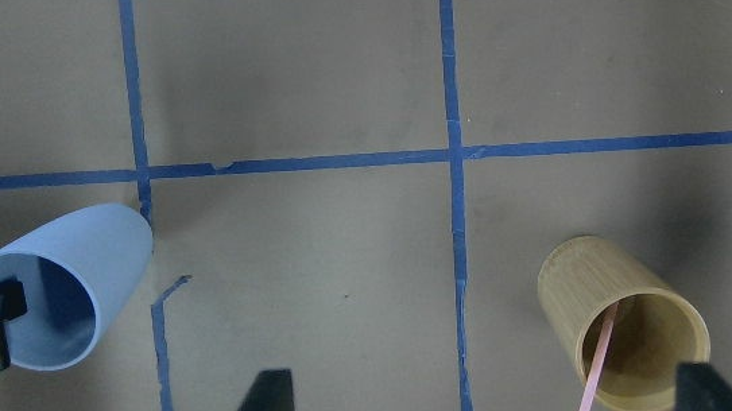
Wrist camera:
The straight-line distance between the gripper tips and the cup at x=78, y=264 is 306mm.
